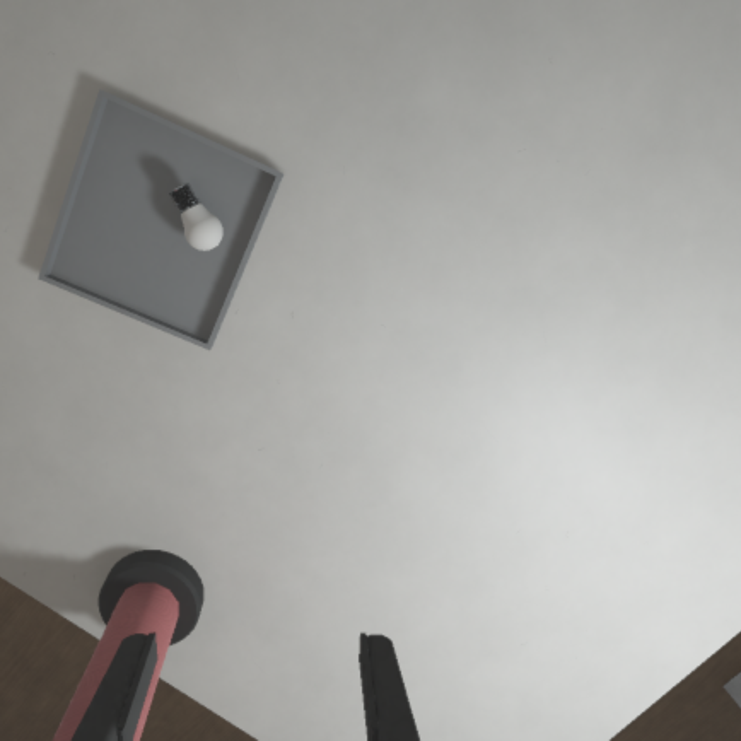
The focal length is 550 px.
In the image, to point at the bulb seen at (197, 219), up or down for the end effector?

It has to go up to point at the bulb seen at (197, 219).

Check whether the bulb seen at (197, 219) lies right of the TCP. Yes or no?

no

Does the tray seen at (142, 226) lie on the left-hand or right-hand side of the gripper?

Left!

